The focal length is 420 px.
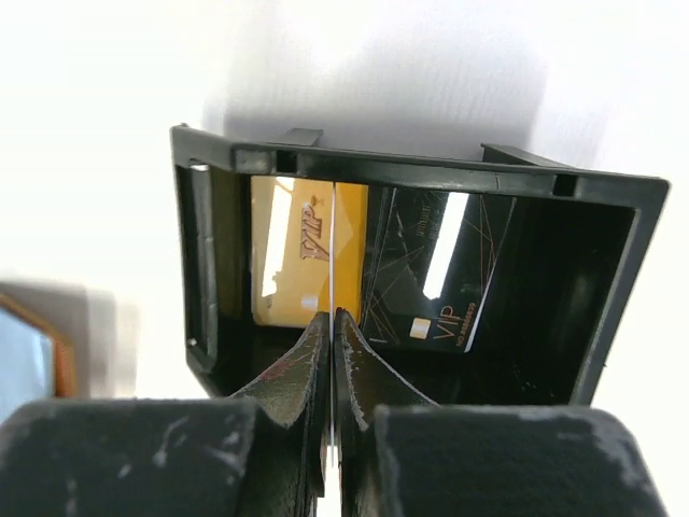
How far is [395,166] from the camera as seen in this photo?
0.125 metres

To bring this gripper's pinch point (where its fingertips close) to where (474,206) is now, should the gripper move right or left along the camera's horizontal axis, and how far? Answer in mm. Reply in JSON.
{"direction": "right", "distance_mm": 66}

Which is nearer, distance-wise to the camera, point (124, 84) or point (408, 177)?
point (408, 177)

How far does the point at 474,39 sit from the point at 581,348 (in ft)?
0.458

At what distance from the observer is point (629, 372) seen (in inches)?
9.85

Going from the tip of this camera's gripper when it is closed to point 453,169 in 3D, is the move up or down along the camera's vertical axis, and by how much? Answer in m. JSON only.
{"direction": "up", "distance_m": 0.048}

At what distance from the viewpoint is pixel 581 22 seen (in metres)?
0.184

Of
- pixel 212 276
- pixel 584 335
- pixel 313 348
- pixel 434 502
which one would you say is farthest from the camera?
pixel 212 276

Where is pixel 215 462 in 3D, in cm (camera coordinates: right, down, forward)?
(-0.9, 1.5, 3.1)

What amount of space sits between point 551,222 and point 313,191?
4.24 inches

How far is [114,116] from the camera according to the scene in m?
0.202

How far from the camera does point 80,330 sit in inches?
9.69

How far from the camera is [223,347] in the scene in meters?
0.201

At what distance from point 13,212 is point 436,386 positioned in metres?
0.236

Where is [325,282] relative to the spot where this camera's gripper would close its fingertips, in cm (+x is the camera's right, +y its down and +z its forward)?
(-0.5, -1.0, 5.4)

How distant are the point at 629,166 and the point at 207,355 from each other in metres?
0.225

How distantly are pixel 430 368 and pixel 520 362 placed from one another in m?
0.044

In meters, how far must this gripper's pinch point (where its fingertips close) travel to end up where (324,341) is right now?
0.038

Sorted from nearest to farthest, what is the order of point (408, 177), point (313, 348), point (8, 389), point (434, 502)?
point (434, 502)
point (313, 348)
point (408, 177)
point (8, 389)

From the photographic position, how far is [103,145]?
0.207m

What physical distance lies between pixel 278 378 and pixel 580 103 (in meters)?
0.193

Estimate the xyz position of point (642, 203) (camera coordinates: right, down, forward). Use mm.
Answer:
(97, -19, 136)

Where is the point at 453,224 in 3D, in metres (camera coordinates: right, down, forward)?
(0.052, -0.018, 0.200)

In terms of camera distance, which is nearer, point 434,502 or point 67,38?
point 434,502

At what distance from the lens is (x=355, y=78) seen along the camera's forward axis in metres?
0.194

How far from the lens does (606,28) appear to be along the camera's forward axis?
0.185 meters

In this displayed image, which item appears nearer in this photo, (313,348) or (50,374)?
(313,348)
